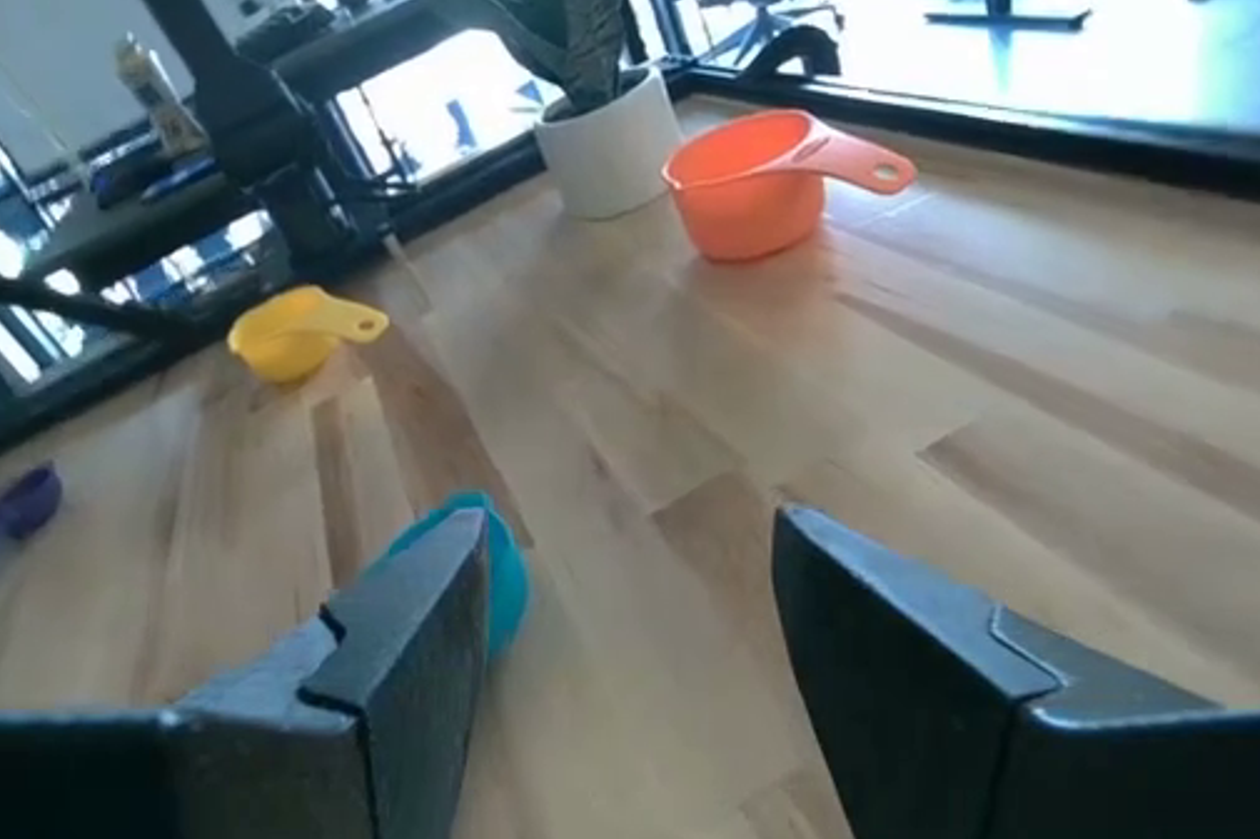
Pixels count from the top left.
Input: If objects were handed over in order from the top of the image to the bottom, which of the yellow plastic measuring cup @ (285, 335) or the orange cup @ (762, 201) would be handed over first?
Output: the orange cup
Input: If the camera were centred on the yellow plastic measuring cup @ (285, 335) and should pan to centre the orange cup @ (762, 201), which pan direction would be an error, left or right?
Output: left
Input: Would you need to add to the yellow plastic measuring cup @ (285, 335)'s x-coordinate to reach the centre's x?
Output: yes
